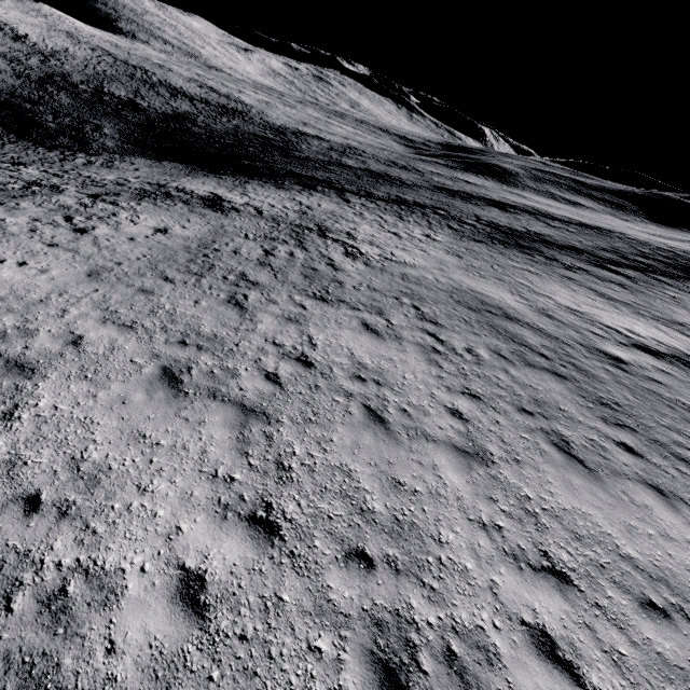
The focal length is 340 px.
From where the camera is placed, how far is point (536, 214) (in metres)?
42.8

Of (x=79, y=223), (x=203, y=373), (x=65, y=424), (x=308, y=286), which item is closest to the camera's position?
(x=65, y=424)

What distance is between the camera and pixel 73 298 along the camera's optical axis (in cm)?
862

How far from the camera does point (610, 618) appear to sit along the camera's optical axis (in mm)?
4492

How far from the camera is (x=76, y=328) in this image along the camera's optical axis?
750cm

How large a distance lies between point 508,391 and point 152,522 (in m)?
8.22

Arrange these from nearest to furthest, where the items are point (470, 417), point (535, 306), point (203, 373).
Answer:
point (203, 373)
point (470, 417)
point (535, 306)

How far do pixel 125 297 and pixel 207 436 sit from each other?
19.0 feet

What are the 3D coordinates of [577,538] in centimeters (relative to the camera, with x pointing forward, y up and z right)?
(547, -307, 369)

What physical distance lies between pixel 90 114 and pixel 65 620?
71570mm

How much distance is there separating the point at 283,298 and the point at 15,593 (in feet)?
29.4

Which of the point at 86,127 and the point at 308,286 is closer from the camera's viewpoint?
the point at 308,286

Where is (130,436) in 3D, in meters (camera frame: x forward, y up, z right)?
(5.35, -1.41, -3.32)

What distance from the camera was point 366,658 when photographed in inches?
141

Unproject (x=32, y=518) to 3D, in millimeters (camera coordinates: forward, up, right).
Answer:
(4043, -2028, -3658)

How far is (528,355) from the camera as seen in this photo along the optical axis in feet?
37.2

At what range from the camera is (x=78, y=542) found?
12.9 ft

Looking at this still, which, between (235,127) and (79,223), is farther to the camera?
(235,127)

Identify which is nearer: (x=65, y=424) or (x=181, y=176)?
(x=65, y=424)

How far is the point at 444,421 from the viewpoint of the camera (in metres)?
7.38

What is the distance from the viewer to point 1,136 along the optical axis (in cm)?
3922

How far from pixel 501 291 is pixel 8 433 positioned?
18356 mm

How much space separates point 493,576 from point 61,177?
34.1 meters
